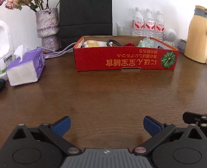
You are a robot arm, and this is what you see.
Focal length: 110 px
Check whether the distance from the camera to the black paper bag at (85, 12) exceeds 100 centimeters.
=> Nope
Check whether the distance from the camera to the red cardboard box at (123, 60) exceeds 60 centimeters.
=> Nope
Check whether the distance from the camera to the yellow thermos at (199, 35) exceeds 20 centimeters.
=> Yep
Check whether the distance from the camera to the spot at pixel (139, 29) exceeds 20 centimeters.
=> Yep
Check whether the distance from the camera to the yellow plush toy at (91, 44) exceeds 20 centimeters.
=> Yep
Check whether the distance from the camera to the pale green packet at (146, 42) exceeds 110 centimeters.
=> Nope
